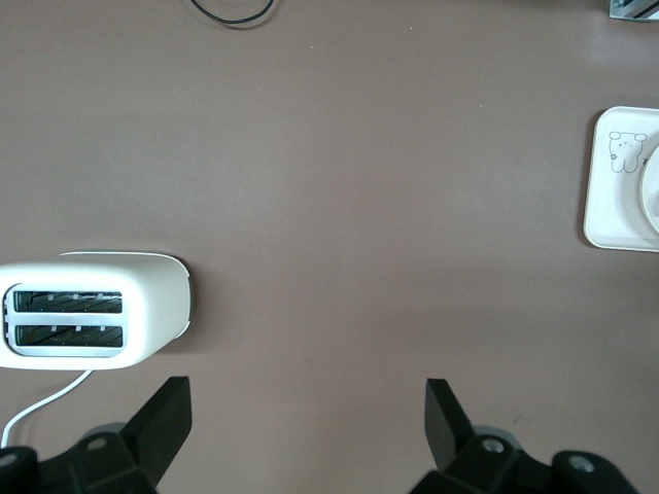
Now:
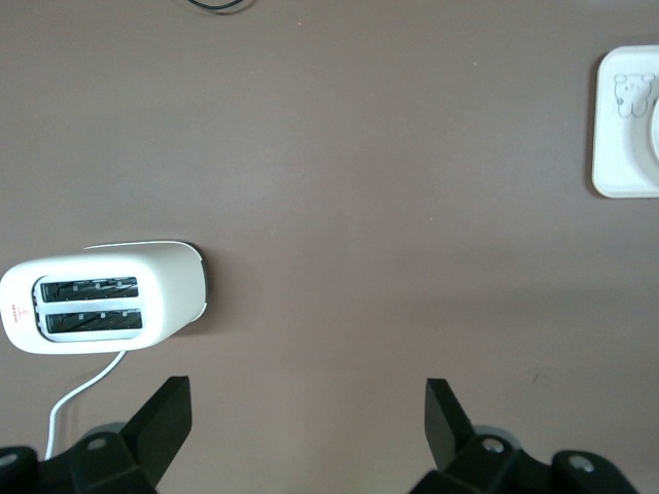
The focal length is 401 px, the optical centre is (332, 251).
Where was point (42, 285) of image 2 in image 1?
[15, 293]
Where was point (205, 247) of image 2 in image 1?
[193, 263]
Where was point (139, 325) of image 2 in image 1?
[119, 343]
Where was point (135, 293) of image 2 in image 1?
[118, 309]
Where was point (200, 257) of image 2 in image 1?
[187, 273]
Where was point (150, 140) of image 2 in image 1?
[146, 147]
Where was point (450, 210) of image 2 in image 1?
[446, 246]
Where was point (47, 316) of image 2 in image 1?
[17, 327]
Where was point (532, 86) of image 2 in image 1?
[534, 133]
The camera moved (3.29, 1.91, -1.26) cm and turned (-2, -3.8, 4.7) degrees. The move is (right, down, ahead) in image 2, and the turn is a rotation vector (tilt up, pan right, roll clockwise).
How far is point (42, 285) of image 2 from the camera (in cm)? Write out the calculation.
Same point in image 1: (15, 293)
Lens distortion: small
Without the rotation = (15, 293) rotated by (2, 3.8, -4.7) degrees = (61, 301)
Shift in x = 61 − 42 = 19 px
Pixels from centre = 61 − 332 = -271 px
Depth = (focal length × move right − pixels from centre × move ahead) ÷ shift = (401 × 3.29 − (-271) × (-1.26)) ÷ 19 = (1319.29 − 341.46) ÷ 19 = 977.83 ÷ 19 = 51.5 cm
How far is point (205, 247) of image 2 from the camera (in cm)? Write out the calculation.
Same point in image 1: (193, 263)
Lens distortion: small
Without the rotation = (193, 263) rotated by (2, 3.8, -4.7) degrees = (223, 259)
Shift in x = 223 − 205 = 18 px
Pixels from centre = 223 − 332 = -109 px
Depth = (focal length × move right − pixels from centre × move ahead) ÷ shift = (401 × 3.29 − (-109) × (-1.26)) ÷ 18 = (1319.29 − 137.34) ÷ 18 = 1181.95 ÷ 18 = 65.7 cm
